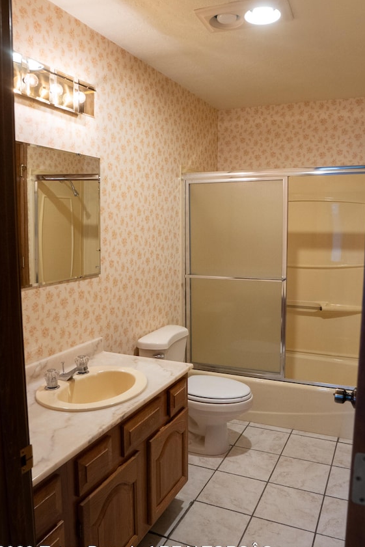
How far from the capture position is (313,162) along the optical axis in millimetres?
3914

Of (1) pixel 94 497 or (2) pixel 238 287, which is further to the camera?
(2) pixel 238 287

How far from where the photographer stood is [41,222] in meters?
2.08

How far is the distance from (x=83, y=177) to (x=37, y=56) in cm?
61

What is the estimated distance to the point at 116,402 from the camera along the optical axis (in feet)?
5.85

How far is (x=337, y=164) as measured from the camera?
3854 millimetres

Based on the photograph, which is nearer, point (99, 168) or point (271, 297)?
point (99, 168)

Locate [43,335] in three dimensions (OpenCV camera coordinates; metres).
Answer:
(-0.67, 0.30, 2.13)

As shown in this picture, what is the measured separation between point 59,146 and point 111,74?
673 millimetres

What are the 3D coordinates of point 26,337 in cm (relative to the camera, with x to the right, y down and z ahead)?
(-72, 30, 202)

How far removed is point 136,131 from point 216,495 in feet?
7.40

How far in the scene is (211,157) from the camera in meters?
4.09

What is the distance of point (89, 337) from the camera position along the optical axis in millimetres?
2463

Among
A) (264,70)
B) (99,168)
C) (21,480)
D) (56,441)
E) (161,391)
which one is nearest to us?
(21,480)

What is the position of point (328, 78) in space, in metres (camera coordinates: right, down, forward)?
(1.07, -1.43, 3.17)

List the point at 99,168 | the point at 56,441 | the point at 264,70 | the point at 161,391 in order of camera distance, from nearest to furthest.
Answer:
the point at 56,441 → the point at 161,391 → the point at 99,168 → the point at 264,70

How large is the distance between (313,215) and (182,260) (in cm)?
133

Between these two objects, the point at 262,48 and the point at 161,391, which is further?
the point at 262,48

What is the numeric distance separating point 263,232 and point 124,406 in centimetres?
201

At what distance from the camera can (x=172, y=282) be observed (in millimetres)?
3458

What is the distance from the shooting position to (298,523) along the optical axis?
87.5 inches

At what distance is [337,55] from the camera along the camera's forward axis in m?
2.71

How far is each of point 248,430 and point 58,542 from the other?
6.81 ft
